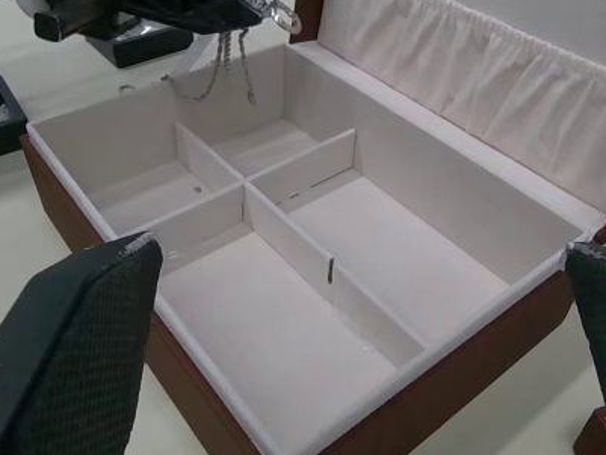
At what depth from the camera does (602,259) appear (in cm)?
9.1

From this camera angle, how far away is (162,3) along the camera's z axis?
0.290m

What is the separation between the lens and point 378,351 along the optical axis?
0.846 ft

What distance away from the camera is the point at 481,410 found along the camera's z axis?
247 millimetres

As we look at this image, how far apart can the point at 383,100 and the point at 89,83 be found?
0.233 metres

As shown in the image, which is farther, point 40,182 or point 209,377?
point 40,182

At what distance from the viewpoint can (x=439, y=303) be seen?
0.917 feet

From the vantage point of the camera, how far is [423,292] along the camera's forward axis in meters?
0.284

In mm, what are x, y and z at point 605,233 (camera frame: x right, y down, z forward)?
(127, 3, 243)

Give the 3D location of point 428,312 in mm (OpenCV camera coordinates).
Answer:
(58, 40, 275)

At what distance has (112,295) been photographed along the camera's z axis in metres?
0.079

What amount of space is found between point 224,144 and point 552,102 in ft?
0.606

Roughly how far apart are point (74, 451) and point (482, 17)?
11.10 inches

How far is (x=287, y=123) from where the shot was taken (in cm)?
37.5

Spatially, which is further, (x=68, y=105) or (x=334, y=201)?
(x=68, y=105)

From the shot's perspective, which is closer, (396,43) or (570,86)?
(570,86)

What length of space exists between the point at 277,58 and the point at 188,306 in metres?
0.166

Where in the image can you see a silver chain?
(227, 47)
